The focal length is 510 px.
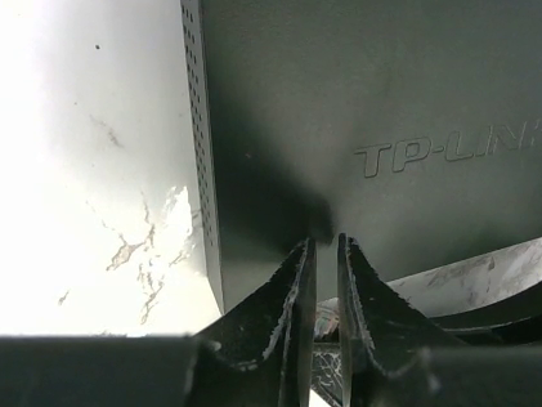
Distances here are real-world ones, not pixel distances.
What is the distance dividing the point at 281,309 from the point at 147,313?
95 millimetres

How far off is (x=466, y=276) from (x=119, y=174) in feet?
0.533

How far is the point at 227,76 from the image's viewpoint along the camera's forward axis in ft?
0.382

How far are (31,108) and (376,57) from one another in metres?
0.087

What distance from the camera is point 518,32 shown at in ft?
0.449

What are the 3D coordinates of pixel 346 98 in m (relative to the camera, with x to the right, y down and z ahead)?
(0.020, -0.027, 0.129)

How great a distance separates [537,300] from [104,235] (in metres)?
0.172

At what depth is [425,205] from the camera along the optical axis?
0.159m

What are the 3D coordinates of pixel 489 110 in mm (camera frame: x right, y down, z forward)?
(67, -29, 148)

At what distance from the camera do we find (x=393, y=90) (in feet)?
0.435

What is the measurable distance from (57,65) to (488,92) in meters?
0.118

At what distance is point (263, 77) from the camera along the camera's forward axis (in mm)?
119

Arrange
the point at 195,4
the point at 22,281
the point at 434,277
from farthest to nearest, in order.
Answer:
the point at 434,277 > the point at 22,281 > the point at 195,4

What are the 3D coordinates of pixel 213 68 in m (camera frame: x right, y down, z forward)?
(-0.013, -0.030, 0.115)

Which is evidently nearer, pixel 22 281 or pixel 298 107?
pixel 298 107

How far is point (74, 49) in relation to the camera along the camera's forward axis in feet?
0.419

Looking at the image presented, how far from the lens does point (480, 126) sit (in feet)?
0.492

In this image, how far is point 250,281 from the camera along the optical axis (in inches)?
5.94

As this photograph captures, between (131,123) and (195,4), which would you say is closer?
(195,4)

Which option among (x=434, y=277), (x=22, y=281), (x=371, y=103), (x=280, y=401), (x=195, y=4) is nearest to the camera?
(x=280, y=401)

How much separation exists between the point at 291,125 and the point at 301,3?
1.18 inches

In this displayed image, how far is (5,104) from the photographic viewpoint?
130 millimetres
